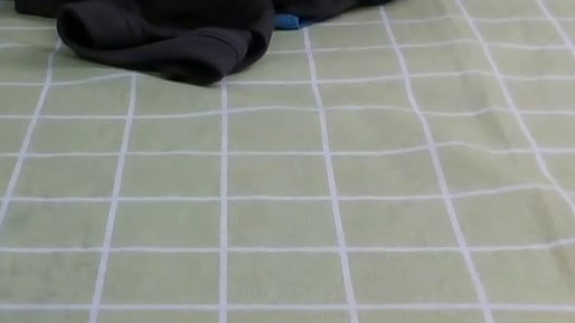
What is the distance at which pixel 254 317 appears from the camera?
0.37 meters

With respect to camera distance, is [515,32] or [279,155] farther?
[515,32]

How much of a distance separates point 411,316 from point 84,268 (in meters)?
0.13

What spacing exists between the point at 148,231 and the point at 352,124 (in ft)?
0.44

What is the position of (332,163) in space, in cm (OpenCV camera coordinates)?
(2.1, 0.1, 47.5)

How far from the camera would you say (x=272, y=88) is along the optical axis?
54.3cm

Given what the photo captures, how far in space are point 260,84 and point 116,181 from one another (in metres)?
0.12

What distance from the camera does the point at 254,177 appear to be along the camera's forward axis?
463 mm

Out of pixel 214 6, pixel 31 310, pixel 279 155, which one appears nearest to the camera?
pixel 31 310

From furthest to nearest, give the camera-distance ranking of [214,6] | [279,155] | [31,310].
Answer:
[214,6] > [279,155] > [31,310]

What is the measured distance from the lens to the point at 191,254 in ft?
1.34

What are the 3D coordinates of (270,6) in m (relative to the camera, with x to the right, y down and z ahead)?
(-0.010, -0.085, 0.568)

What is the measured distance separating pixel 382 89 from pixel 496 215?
123 millimetres

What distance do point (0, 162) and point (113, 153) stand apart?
0.05 metres

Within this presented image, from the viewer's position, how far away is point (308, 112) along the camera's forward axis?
1.707ft

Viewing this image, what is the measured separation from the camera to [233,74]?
1.830ft

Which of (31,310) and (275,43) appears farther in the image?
(275,43)

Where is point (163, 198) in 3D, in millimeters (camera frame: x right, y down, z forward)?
(-55, 16, 446)

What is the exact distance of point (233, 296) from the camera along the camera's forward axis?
0.39 metres

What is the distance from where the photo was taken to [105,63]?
56.4cm

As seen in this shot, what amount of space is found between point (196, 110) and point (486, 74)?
0.16 metres

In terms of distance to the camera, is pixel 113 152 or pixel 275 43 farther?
pixel 275 43

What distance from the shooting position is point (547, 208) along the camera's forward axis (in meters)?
0.45
